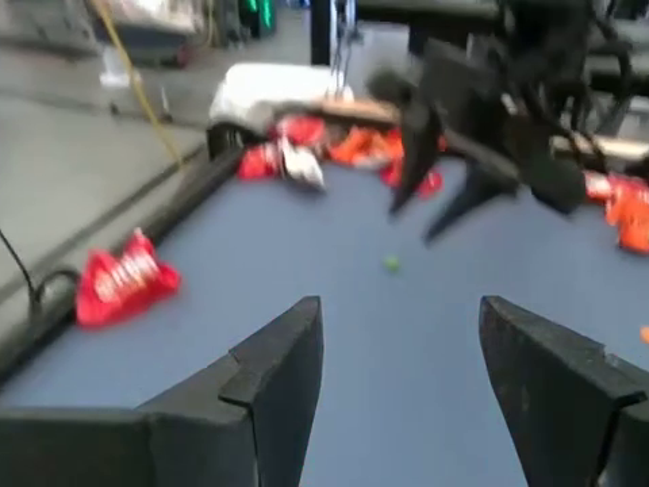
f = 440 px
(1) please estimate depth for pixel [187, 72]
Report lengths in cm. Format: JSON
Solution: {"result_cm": 368.0}
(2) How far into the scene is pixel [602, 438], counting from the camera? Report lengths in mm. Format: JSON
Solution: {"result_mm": 57}
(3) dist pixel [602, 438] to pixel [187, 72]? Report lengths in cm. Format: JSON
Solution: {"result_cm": 405.9}
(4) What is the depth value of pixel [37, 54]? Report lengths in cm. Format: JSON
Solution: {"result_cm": 413.5}
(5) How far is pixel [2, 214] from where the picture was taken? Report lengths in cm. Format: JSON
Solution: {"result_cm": 206.1}
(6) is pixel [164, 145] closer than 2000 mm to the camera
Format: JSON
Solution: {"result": false}
